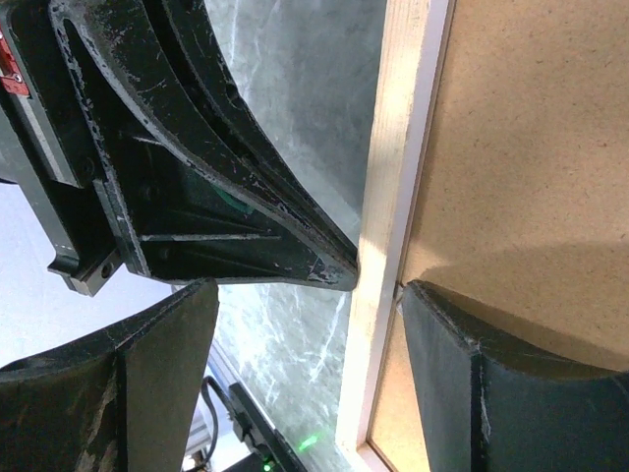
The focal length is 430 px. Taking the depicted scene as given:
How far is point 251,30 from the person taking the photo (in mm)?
218

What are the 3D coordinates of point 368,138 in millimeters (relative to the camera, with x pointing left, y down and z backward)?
(-21, -38, -167)

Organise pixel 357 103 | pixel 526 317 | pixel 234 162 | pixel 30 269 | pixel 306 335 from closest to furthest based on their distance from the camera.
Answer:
pixel 526 317 → pixel 234 162 → pixel 357 103 → pixel 306 335 → pixel 30 269

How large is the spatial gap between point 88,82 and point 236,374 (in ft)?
1.261

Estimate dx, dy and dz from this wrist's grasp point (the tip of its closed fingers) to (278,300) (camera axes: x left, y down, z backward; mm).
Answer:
(23, 26, -143)

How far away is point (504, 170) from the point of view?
10.8 cm

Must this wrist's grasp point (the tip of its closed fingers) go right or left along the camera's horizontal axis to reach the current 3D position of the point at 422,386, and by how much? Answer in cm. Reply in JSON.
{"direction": "right", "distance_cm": 3.1}

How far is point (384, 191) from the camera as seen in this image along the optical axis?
0.136 metres

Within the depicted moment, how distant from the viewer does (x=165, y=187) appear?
0.154 m

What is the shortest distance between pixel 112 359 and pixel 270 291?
22.0cm

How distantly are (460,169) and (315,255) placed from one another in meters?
0.061

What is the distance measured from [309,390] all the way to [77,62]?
0.802ft

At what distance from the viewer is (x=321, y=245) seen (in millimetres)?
152

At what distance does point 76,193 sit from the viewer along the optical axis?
0.143m

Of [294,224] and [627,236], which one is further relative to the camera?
[294,224]

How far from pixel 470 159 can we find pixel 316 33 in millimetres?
94

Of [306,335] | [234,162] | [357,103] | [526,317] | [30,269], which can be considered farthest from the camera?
[30,269]

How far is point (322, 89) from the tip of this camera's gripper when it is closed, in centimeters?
8.7

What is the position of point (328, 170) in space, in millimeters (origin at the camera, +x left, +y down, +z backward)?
(-7, -30, -195)

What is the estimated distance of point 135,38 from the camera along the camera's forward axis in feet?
0.369

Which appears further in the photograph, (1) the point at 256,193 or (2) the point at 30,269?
(2) the point at 30,269

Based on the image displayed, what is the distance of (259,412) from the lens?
1.350 feet

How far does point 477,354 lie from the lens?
3.14 inches

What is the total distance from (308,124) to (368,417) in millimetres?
141

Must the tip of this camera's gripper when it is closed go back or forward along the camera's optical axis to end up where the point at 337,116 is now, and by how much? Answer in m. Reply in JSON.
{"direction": "forward", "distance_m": 0.030}

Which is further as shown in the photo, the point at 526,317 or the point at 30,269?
the point at 30,269

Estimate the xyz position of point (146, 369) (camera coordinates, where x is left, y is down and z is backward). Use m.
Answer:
(0.036, 0.029, -0.092)
